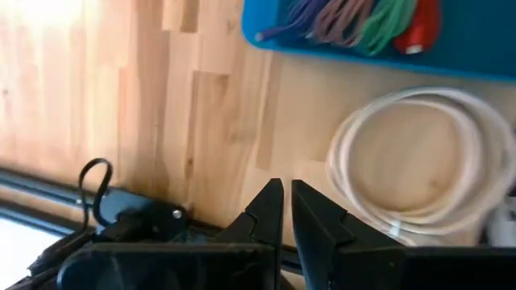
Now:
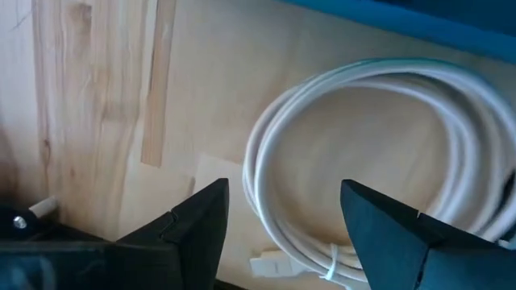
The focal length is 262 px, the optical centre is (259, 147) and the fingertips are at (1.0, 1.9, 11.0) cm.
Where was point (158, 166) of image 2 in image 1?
[267, 169]
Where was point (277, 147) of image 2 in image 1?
[352, 148]
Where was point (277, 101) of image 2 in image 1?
[350, 117]
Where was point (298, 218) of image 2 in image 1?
[367, 195]
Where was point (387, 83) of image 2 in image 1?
[418, 100]
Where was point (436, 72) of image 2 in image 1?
[446, 93]
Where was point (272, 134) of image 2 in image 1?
[349, 139]
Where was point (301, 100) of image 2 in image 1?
[367, 115]
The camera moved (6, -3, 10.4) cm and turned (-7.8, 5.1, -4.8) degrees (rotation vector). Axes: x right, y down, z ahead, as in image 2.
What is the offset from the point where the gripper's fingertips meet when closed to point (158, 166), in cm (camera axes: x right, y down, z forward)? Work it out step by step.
Match in image 1: (267, 169)
Lens distortion: small
Corrected for the turn = (267, 169) rotated by (7.8, -5.1, 4.8) degrees = (243, 133)
Disparity in x = 243 − 158 = 85 px
Pixels from centre = 243 − 259 = -16 px
Depth = (focal length × move right − pixels from centre × move ahead) ÷ disparity = (262 × 6 − (-16) × 10.4) ÷ 85 = (1572 − (-166.4)) ÷ 85 = 1738.4 ÷ 85 = 20.5 cm
Right of the camera = (x − centre x) × depth ÷ focal length = (158 − 259) × 20.5 ÷ 262 = -7.9 cm
Down from the camera = (y − centre y) × depth ÷ focal length = (166 − 147) × 20.5 ÷ 262 = 1.5 cm
From the fingertips = (right, down, depth) − fingertips = (-7.9, 1.5, 20.5) − (1.0, 1.9, 11.0) = (-8.9, -0.4, 9.5) cm
If I closed now, would that point be between the fingertips? no
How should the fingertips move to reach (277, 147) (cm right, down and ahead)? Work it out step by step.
Match in image 1: (352, 148)
Lens distortion: small
Corrected for the turn = (352, 148) rotated by (7.8, -5.1, 4.8) degrees = (328, 119)
Disparity in x = 328 − 277 = 51 px
Pixels from centre = 328 − 259 = 69 px
Depth = (focal length × move right − pixels from centre × move ahead) ÷ disparity = (262 × 6 − 69 × 10.4) ÷ 51 = (1572 − 717.6) ÷ 51 = 854.4 ÷ 51 = 16.8 cm
Right of the camera = (x − centre x) × depth ÷ focal length = (277 − 259) × 16.8 ÷ 262 = 1.2 cm
Down from the camera = (y − centre y) × depth ÷ focal length = (147 − 147) × 16.8 ÷ 262 = 0.0 cm
From the fingertips = (right, down, depth) − fingertips = (1.2, 0.0, 16.8) − (1.0, 1.9, 11.0) = (0.2, -1.9, 5.8) cm
If I closed now, would that point be between the fingertips? no
